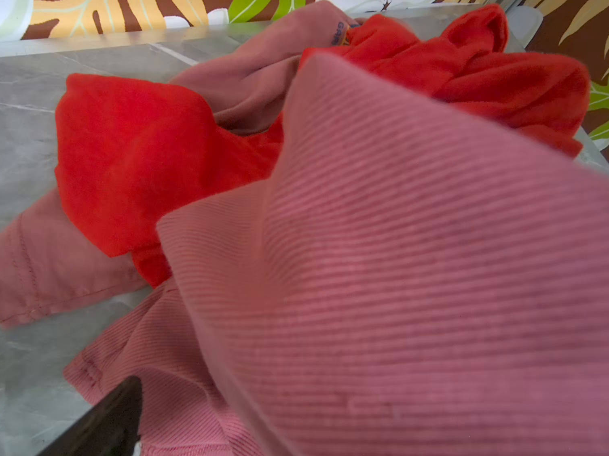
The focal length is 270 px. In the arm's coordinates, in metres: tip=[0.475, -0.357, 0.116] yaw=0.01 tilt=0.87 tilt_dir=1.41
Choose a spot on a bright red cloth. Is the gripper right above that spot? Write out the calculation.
Bright red cloth: at (149, 155)
Going straight down, the gripper lands at: (243, 378)
Error right in the picture ≈ -0.065 m
Error up in the picture ≈ 0.111 m
Picture right, in the arm's axes = (cos(yaw), sin(yaw)) = (cos(0.01), sin(0.01)) = (1.000, 0.010)
Picture up, in the arm's axes = (-sin(yaw), cos(yaw)) = (-0.010, 1.000)
Move = error right × picture right + error up × picture up = -0.065 × (1.000, 0.010) + 0.111 × (-0.010, 1.000) = (-0.066, 0.110) m
Goal = tip + move = (0.475, -0.357) + (-0.066, 0.110) = (0.409, -0.247) m
Distance to move = √((-0.066)² + 0.110²) = 0.128 m
Lined up (within 0.02 m)? 0.128 ≥ 0.02, so no
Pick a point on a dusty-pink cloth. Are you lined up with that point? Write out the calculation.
Dusty-pink cloth: at (243, 81)
Going straight down, the gripper lands at: (243, 378)
Error right in the picture ≈ -0.014 m
Error up in the picture ≈ 0.201 m
Picture right, in the arm's axes = (cos(yaw), sin(yaw)) = (cos(0.01), sin(0.01)) = (1.000, 0.010)
Picture up, in the arm's axes = (-sin(yaw), cos(yaw)) = (-0.010, 1.000)
Move = error right × picture right + error up × picture up = -0.014 × (1.000, 0.010) + 0.201 × (-0.010, 1.000) = (-0.016, 0.201) m
Goal = tip + move = (0.475, -0.357) + (-0.016, 0.201) = (0.459, -0.156) m
Distance to move = √((-0.016)² + 0.201²) = 0.202 m
Lined up (within 0.02 m)? 0.202 ≥ 0.02, so no
